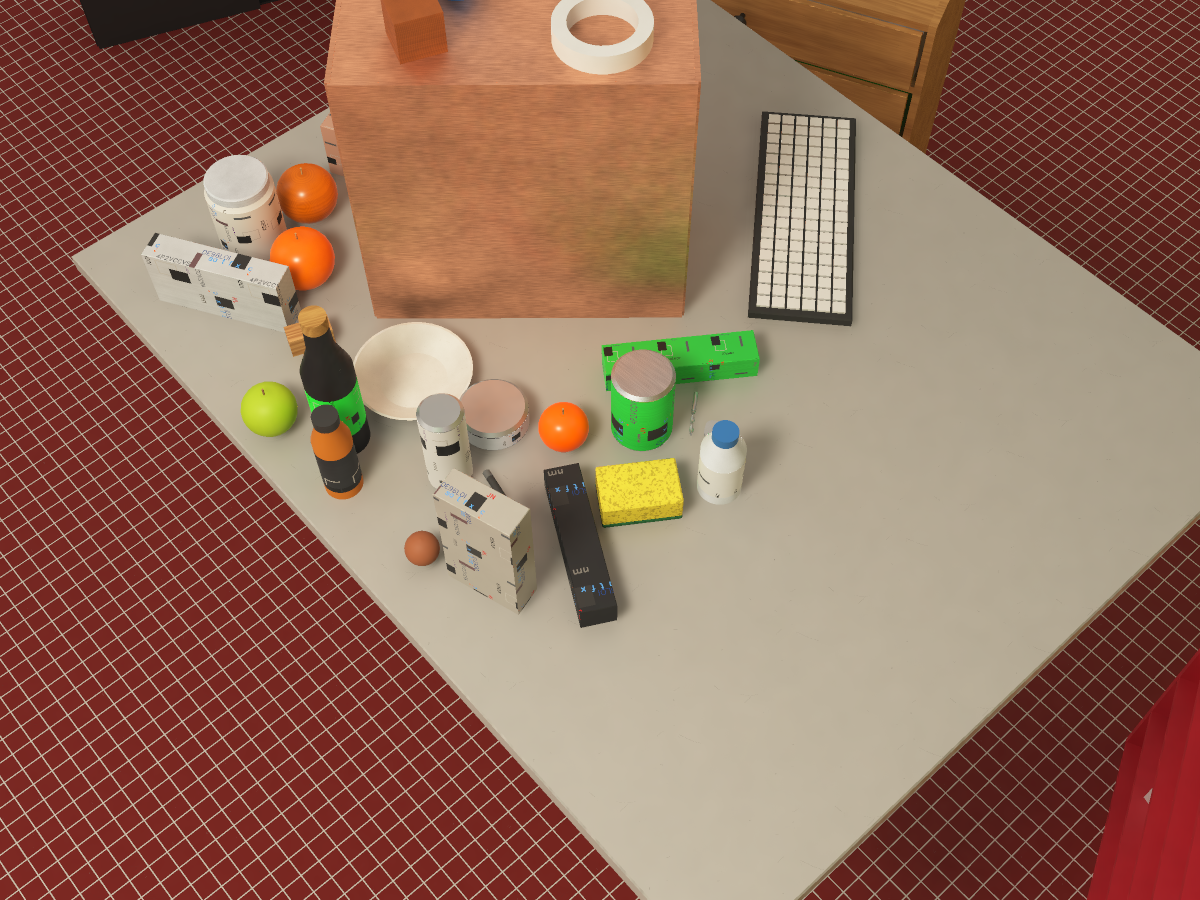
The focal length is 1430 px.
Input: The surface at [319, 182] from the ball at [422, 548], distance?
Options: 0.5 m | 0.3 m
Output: 0.5 m
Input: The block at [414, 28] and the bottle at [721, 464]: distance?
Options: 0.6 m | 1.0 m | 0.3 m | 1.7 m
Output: 0.6 m
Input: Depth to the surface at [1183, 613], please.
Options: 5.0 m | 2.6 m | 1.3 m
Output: 2.6 m
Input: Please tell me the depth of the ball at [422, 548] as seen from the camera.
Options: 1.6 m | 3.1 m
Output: 1.6 m
